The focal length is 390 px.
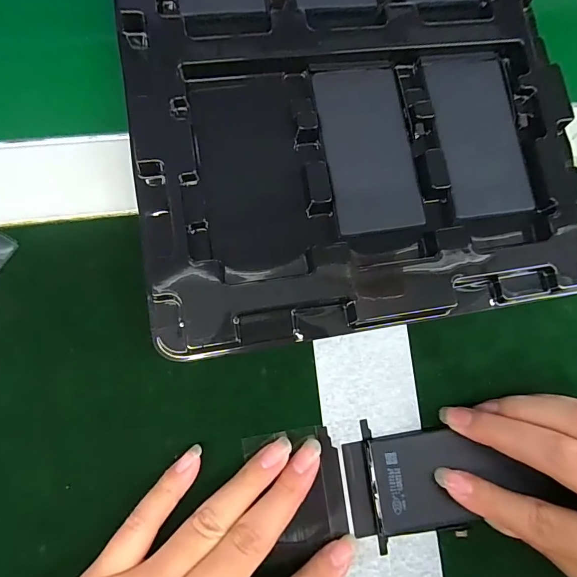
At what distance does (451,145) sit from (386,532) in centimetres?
19.2

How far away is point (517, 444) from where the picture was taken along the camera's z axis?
17.6 cm

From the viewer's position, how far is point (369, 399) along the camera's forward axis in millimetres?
200

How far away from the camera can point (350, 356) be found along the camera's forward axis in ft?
0.663

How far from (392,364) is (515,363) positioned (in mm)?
70

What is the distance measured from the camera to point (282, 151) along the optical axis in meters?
0.193

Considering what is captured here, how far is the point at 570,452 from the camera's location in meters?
0.165

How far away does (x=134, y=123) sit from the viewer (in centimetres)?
17.9

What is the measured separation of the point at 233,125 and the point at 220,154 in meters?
0.016

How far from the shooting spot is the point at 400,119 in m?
0.195

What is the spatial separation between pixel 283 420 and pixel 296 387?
0.69 inches

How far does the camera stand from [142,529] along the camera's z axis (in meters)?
0.166

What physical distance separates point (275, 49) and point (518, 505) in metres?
0.244

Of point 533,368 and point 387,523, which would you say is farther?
point 533,368

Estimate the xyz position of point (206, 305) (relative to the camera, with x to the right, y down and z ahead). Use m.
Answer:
(-0.035, 0.007, 0.169)

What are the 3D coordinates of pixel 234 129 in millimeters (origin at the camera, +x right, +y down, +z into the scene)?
(-26, -77, 189)

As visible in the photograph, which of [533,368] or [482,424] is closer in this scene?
[482,424]

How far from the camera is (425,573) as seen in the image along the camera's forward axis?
195mm

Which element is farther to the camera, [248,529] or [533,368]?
[533,368]

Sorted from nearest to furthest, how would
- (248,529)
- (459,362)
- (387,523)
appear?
(248,529), (387,523), (459,362)

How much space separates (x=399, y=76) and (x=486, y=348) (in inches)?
5.87

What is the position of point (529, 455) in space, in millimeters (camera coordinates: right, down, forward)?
(106, 73, 172)

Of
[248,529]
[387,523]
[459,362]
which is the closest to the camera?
[248,529]
